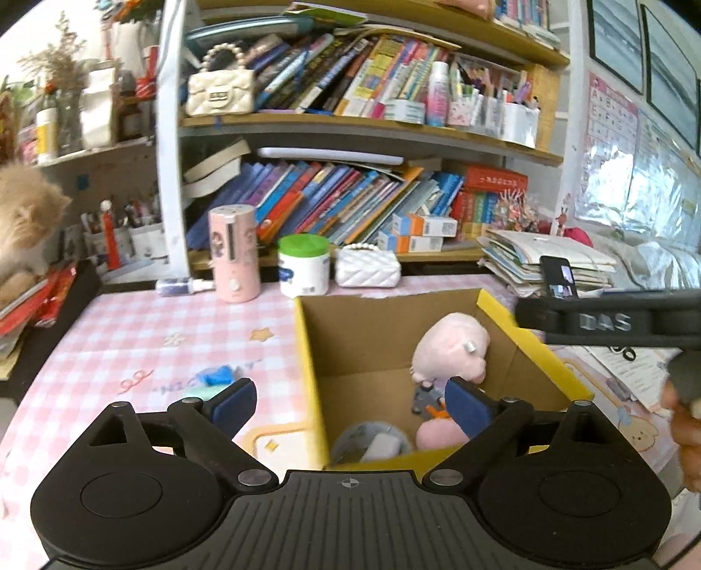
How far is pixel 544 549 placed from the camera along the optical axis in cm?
3.5

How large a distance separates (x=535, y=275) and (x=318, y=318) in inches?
18.45

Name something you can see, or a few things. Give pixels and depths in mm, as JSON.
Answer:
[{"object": "grey roll", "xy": [372, 443], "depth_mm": 280}, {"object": "white quilted purse", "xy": [367, 270], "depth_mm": 629}, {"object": "pink cylinder", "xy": [232, 254], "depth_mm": 526}, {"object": "pink plush pig", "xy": [450, 350], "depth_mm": 341}, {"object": "green-lidded white jar", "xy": [305, 267], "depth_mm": 564}]

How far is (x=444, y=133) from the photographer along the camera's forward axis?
0.618m

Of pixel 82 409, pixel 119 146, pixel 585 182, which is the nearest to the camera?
pixel 82 409

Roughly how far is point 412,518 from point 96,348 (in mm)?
565

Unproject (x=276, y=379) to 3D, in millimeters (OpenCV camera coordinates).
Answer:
(-99, 100, 409)

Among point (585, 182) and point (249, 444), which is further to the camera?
point (585, 182)

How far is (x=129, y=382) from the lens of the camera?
1.197ft

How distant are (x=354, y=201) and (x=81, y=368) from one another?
637 mm

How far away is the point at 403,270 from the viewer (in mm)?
758

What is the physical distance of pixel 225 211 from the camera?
1.712 ft

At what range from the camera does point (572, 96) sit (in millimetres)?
603

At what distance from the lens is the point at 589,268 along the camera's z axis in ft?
1.920

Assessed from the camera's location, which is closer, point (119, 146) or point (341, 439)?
point (341, 439)

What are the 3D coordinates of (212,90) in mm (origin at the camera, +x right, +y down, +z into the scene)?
(-252, -381, 462)

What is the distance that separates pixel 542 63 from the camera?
24.24 inches

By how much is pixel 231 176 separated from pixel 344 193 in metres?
0.252
